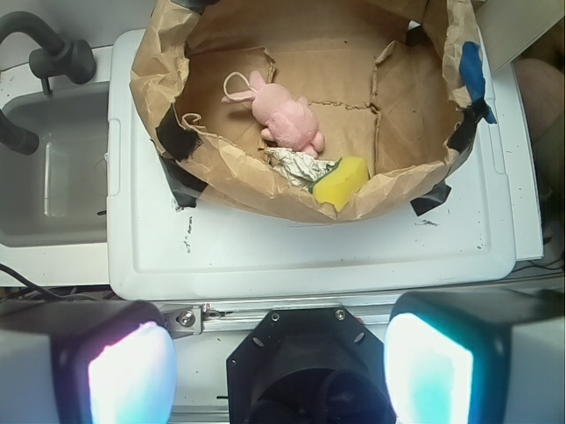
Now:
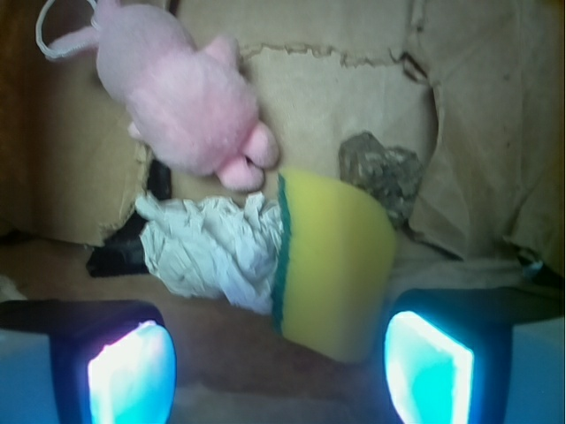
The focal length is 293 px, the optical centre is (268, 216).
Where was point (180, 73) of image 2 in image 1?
[294, 107]
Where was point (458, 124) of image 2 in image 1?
[396, 131]
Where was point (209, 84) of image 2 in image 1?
[304, 111]
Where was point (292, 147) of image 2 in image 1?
[327, 143]
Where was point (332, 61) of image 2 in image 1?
[341, 108]
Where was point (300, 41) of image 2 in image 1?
[327, 100]
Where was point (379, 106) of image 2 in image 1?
[363, 125]
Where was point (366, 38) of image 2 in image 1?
[355, 99]
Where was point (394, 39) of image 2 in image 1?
[366, 99]
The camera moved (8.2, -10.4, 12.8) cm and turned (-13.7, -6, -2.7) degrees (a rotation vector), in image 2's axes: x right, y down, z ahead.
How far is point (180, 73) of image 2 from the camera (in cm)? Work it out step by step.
In image 1: (294, 107)
Lens distortion: small
Without the rotation = (294, 107) rotated by (13.7, 6, 2.7) degrees = (339, 17)
Disparity in x = 339 − 180 = 159 px
Pixels from centre = 339 − 268 = 71 px
Depth = (focal length × move right − pixels from centre × move ahead) ÷ disparity = (293 × 8.2 − 71 × 12.8) ÷ 159 = (2402.6 − 908.8) ÷ 159 = 1493.8 ÷ 159 = 9.4 cm
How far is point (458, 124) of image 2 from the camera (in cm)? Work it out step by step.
In image 1: (396, 131)
Lens distortion: too large to triangulate
Depth ≈ 11.8 cm
